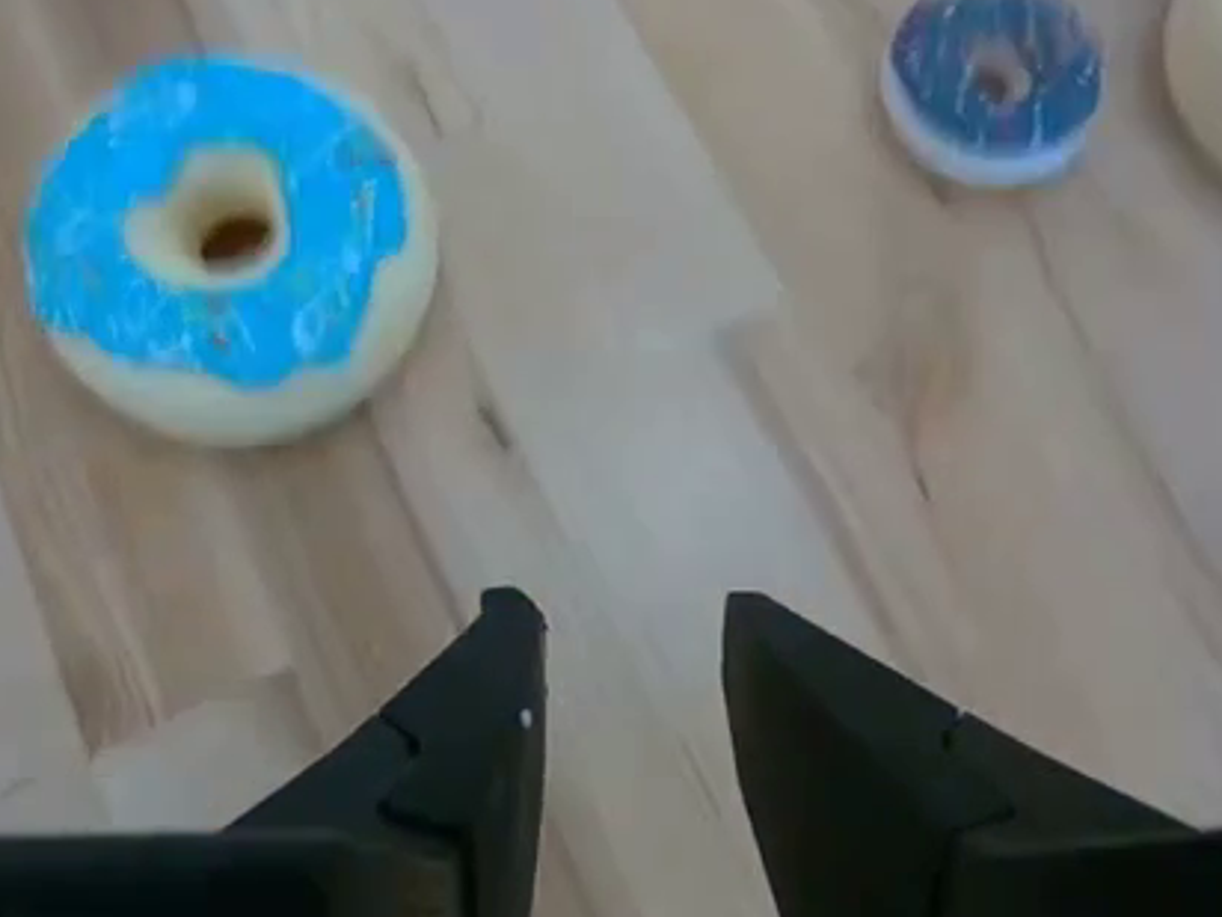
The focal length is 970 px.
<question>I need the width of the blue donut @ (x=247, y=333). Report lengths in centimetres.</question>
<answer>around 6.9 centimetres</answer>
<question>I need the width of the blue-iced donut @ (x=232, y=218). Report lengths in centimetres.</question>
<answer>around 7.8 centimetres</answer>
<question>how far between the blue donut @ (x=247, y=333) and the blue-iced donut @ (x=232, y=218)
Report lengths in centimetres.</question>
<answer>around 3.5 centimetres</answer>
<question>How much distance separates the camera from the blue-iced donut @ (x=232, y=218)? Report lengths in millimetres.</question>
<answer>around 202 millimetres</answer>
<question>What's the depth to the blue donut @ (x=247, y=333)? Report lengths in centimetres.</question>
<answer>around 18.2 centimetres</answer>
